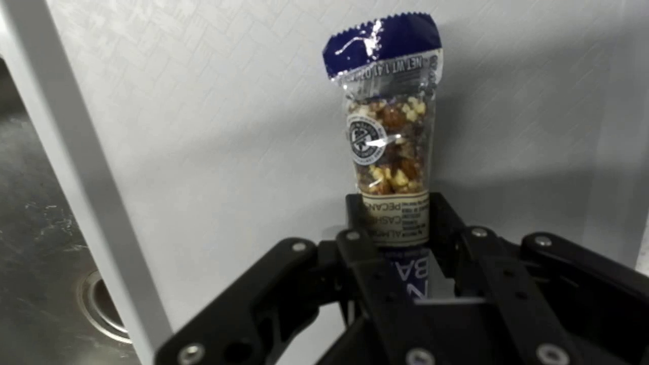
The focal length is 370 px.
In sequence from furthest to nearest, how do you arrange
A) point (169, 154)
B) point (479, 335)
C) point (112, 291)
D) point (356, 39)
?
point (112, 291) → point (169, 154) → point (356, 39) → point (479, 335)

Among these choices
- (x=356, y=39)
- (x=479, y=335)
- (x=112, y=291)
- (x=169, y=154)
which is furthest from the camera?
(x=112, y=291)

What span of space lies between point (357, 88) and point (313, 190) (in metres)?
0.08

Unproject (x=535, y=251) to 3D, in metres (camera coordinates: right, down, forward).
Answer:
(0.066, 0.023, 0.117)

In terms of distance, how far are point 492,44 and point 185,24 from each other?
0.481ft

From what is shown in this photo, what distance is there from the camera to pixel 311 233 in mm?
222

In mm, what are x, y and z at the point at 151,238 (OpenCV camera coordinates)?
(-110, 38, 232)

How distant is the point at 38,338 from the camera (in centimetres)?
47.9

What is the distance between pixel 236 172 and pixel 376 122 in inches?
3.93

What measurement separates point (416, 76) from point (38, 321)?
1.854 ft

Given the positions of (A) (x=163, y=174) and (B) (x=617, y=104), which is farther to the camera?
(A) (x=163, y=174)

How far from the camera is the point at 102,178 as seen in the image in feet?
0.69

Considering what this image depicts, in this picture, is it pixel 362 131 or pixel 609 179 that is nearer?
pixel 362 131

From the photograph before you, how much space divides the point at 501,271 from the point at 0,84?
405mm

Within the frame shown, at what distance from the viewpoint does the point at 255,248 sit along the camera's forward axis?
0.23 m

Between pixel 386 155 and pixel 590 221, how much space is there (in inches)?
5.53

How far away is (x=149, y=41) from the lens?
184 millimetres

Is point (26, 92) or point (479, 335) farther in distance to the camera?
point (26, 92)

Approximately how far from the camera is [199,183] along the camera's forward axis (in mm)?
214

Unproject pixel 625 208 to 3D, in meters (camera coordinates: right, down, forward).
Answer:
(0.152, 0.016, 0.190)

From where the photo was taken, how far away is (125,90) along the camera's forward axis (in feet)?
0.64

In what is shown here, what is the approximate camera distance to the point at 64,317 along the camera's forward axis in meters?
0.47

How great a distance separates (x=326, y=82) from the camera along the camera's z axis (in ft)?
0.61
